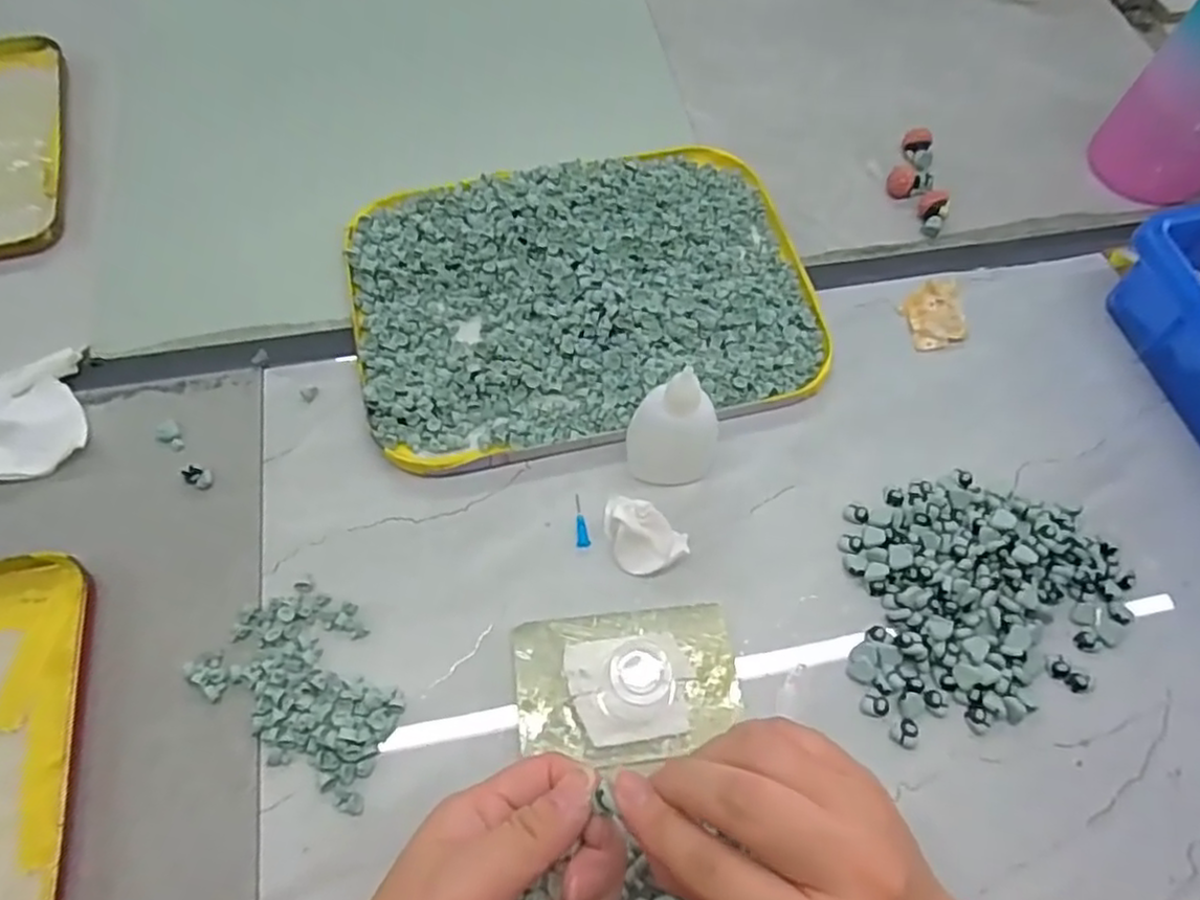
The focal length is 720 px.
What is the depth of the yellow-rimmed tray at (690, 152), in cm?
44.0
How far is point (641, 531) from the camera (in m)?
0.364
